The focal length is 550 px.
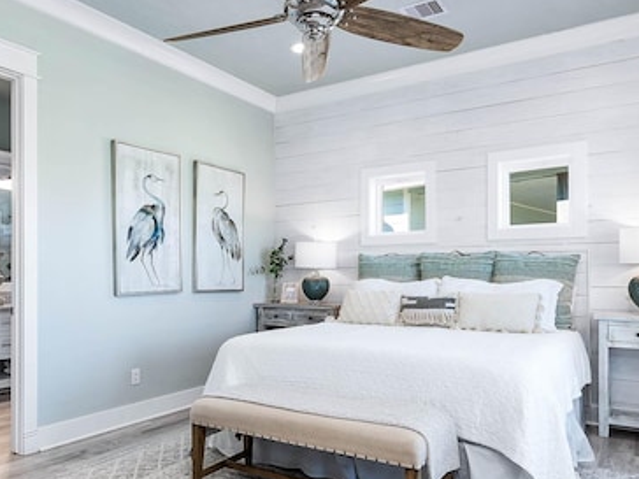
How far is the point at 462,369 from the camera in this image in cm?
252

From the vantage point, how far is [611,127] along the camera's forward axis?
413 centimetres

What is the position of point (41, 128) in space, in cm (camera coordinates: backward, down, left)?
(-359, -69, 178)

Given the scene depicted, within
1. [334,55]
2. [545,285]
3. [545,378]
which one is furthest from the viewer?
[334,55]

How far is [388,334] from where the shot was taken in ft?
11.3

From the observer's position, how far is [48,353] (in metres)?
3.53

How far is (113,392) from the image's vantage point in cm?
393

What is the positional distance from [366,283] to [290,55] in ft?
6.44

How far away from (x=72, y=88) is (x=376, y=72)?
2549 mm

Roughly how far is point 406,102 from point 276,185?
1.57 metres

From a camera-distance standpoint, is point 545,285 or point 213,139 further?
point 213,139

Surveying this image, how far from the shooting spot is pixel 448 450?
2301mm

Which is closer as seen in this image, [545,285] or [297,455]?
[297,455]

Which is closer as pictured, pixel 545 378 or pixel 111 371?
pixel 545 378

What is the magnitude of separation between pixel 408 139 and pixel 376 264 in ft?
3.75

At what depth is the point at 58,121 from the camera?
3.71 m

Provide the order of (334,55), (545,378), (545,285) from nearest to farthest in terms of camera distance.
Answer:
(545,378) < (545,285) < (334,55)

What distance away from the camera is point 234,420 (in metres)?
2.56

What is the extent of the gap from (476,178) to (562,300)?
49.2 inches

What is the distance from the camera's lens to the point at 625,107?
4.09 meters

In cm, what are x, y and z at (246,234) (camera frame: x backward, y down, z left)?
(-534, -4, 70)

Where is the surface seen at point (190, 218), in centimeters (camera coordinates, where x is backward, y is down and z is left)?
(-468, -16, 109)

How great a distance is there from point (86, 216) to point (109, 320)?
0.75m
